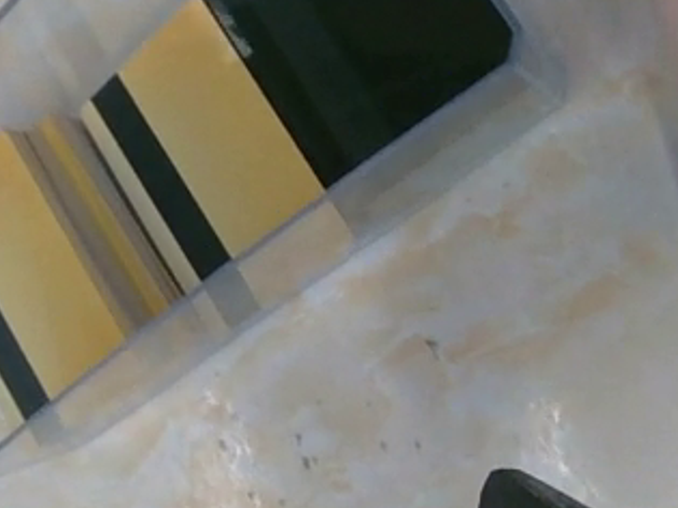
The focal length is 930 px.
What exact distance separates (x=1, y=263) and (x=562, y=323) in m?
0.165

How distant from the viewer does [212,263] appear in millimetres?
278

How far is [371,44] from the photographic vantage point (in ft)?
0.753

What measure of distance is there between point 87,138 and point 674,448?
0.193 m

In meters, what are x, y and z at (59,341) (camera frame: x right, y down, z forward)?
(-0.084, 0.026, 0.270)

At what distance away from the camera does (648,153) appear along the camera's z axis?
0.783ft

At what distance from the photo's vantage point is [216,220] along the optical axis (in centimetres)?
27.6

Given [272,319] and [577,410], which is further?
[272,319]

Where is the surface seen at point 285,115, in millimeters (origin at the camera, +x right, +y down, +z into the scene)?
(-16, -38, 265)

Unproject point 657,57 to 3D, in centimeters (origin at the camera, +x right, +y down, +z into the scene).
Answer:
(7.5, -4.6, 23.8)

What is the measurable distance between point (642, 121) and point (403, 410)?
96 mm

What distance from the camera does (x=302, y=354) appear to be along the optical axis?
27.3cm

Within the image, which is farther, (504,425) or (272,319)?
(272,319)

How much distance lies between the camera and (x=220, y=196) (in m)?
0.275

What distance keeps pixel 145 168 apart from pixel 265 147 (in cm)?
4.2

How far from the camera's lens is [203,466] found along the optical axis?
0.286 meters

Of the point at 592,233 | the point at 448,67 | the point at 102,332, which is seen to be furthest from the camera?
the point at 102,332

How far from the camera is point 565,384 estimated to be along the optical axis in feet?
0.806

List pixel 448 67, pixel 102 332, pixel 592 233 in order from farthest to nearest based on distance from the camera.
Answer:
pixel 102 332, pixel 592 233, pixel 448 67

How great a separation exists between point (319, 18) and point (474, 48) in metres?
0.040

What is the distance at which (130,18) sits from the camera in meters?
0.294

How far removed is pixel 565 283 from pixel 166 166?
0.120m

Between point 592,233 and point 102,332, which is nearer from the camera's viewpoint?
point 592,233
